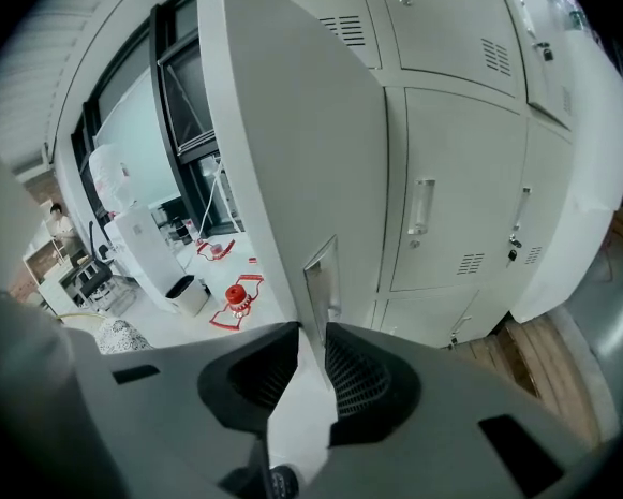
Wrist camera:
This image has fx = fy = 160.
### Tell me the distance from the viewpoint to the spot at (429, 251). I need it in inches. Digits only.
12.0

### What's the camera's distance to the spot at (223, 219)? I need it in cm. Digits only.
140.3

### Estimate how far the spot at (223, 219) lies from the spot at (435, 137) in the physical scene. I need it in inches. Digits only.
62.9

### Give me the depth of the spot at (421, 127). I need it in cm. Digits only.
18.5

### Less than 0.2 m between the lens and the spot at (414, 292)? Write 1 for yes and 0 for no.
0

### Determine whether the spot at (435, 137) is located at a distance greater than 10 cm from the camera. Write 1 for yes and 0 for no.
1

